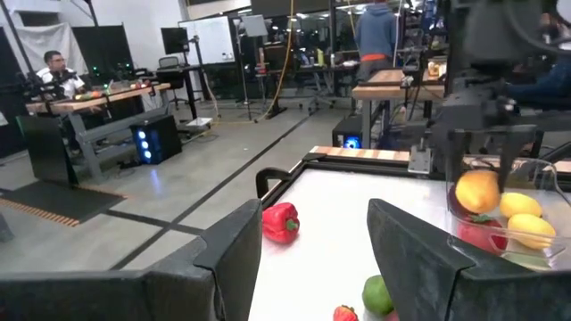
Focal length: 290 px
Operator: Is point [398, 300] nearer the camera than point [224, 208] is?
Robot: Yes
Operator: Depth reading at point [87, 135]? Answer in a sentence.
Robot: Its depth is about 2.80 meters.
Operator: What is the distance between the camera and point [522, 36]? Answer in a sentence.
Robot: I'd say 0.28 meters.
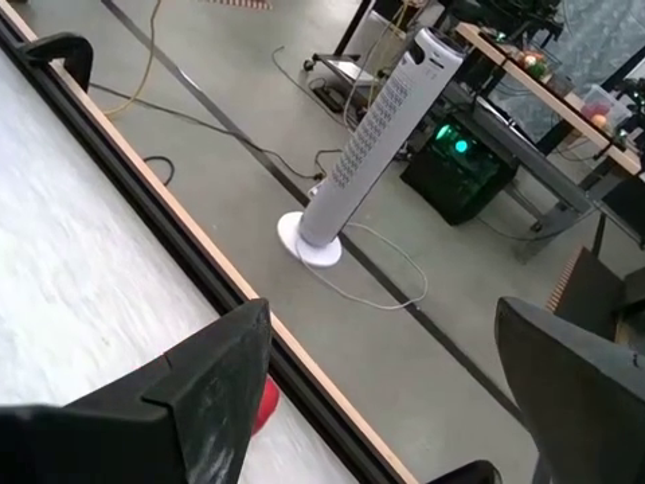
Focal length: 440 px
Operator: Is point [633, 304] nearer the camera than point [74, 390] is?
Robot: No
Operator: Depth reading at point [238, 351]? Answer in a sentence.
Robot: Its depth is about 0.08 meters.
Operator: What is the distance between the camera and point [589, 231]? Answer in a sentence.
Robot: I'd say 4.01 meters.
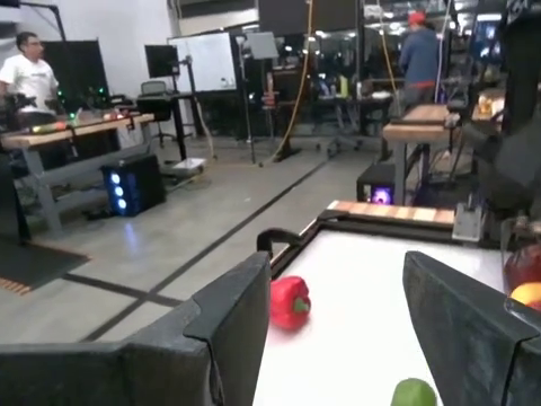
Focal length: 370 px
Operator: Is point [340, 102] nearer the camera than point [260, 323] is?
Robot: No
Operator: Depth reading at point [413, 115]? Answer in a sentence.
Robot: Its depth is about 2.13 meters.
Operator: What is the distance between the camera and point [27, 323]? Answer in a sentence.
Robot: I'd say 2.03 meters.
